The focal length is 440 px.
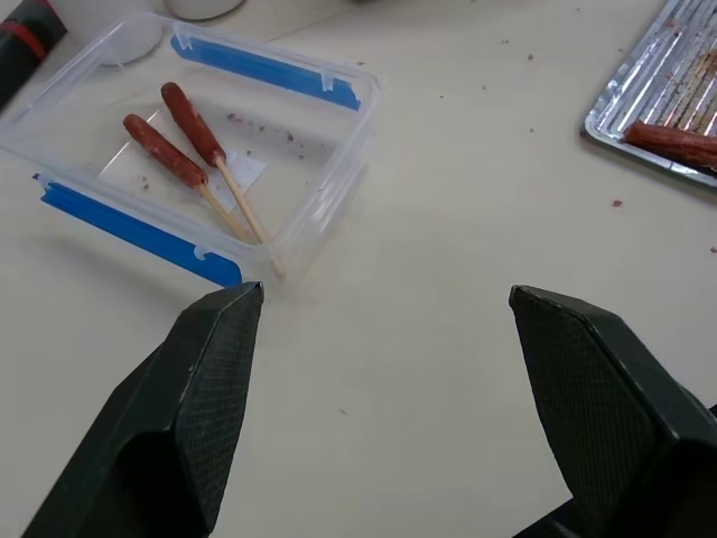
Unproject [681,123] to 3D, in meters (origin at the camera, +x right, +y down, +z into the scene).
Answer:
(0.213, -0.097, 0.279)

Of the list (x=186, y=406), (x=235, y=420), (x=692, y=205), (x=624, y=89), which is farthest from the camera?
(x=624, y=89)

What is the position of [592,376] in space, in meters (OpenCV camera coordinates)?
(0.038, 0.016, 0.069)

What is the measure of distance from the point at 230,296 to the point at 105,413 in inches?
1.23

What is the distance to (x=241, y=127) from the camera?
1.076 feet

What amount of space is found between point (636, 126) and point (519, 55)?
4.25 inches

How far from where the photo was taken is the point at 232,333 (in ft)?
0.26

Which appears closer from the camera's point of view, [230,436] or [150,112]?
[230,436]

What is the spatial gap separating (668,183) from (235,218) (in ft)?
0.89

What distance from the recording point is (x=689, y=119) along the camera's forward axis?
279mm

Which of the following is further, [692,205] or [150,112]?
[150,112]

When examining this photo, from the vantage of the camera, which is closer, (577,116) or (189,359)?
(189,359)

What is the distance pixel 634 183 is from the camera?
263 millimetres

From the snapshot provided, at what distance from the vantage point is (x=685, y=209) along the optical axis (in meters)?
0.25

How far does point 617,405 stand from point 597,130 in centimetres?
28.1

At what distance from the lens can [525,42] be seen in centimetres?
34.3

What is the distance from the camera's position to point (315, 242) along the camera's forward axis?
27.1cm

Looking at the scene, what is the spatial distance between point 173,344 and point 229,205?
0.800 feet

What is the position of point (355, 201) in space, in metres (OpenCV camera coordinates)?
(0.001, -0.046, 0.282)

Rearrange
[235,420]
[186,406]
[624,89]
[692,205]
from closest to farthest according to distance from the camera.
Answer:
1. [186,406]
2. [235,420]
3. [692,205]
4. [624,89]

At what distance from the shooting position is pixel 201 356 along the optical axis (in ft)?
0.22

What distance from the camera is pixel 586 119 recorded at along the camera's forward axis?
0.29 metres

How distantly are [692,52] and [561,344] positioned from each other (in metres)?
0.35
